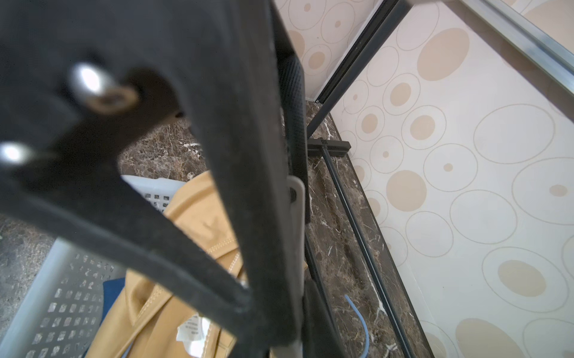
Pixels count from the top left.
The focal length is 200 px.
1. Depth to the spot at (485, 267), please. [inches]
Approximately 16.1 in
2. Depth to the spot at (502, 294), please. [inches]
Approximately 15.2 in
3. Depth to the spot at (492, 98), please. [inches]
Approximately 15.7 in
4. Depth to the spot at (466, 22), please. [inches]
Approximately 17.0 in
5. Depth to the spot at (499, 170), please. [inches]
Approximately 15.4 in
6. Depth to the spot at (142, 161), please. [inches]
Approximately 13.9 in
